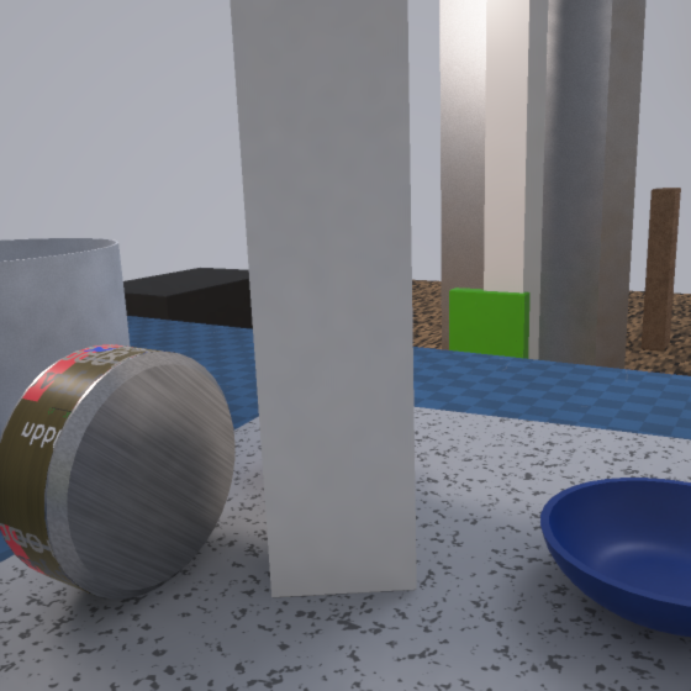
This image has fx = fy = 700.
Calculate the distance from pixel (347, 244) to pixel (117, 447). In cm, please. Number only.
9.7
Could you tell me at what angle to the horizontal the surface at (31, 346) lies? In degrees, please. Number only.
90
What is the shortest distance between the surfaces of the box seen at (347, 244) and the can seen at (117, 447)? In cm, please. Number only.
1.5
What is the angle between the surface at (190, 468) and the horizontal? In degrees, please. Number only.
90
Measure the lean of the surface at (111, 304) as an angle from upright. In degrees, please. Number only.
0
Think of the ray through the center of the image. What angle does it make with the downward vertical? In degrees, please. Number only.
76
